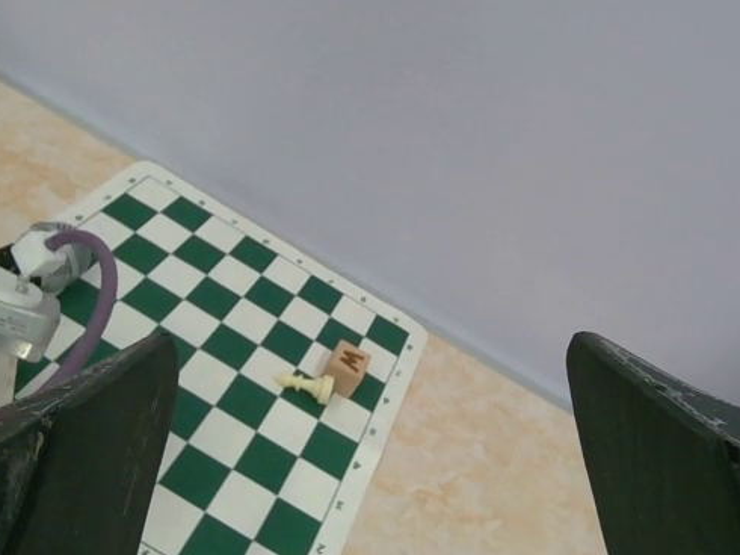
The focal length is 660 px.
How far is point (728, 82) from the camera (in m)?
0.489
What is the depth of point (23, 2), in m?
0.623
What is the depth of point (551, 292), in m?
0.629
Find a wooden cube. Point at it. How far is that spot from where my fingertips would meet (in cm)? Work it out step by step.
Where the fingertips would meet: at (372, 347), depth ~ 14.9 cm
Wooden cube: at (348, 365), depth ~ 54.5 cm
Forward = object depth - fingertip depth = 54.5 - 14.9 = 39.6 cm
Right of the fingertips ~ -3.1 cm
Down from the fingertips ~ 6.9 cm
Straight-line distance = sqrt(forward**2 + right**2 + down**2) = sqrt(39.6**2 + (-3.1)**2 + 6.9**2) = 40.3 cm
